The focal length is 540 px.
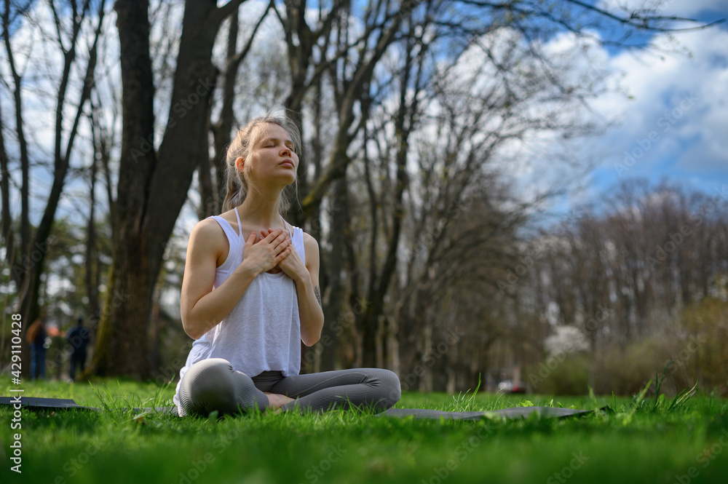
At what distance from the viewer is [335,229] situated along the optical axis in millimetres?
13078

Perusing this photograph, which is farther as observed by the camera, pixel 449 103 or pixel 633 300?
pixel 633 300

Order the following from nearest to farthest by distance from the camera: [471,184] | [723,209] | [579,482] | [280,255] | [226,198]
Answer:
[579,482]
[280,255]
[226,198]
[471,184]
[723,209]

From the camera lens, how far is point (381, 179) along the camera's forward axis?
1243 cm

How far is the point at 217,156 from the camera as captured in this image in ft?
38.2

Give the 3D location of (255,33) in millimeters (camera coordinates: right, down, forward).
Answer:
(-1960, -3750, 9797)

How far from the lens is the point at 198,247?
2.99m

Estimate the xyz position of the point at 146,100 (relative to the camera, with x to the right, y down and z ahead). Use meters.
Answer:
(-3.23, -2.11, 8.08)

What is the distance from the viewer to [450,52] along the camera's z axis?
45.2ft

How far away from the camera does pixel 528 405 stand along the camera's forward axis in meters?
3.11

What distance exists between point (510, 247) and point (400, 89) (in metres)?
8.56

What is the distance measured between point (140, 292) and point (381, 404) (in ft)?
19.8

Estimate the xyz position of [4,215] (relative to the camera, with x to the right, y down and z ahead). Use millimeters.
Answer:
(-6884, -516, 10422)

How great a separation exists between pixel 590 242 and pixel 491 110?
22353 millimetres

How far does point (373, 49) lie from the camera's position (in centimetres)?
1206

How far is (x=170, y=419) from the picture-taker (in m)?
2.58

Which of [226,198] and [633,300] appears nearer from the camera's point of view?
[226,198]

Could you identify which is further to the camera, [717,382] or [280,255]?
[717,382]

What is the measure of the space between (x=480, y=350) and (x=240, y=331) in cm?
3366

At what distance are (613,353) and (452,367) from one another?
1039 centimetres

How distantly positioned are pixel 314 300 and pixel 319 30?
754 cm

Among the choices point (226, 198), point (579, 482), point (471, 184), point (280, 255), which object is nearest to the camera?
point (579, 482)

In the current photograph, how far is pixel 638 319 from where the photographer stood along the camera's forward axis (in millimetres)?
32938
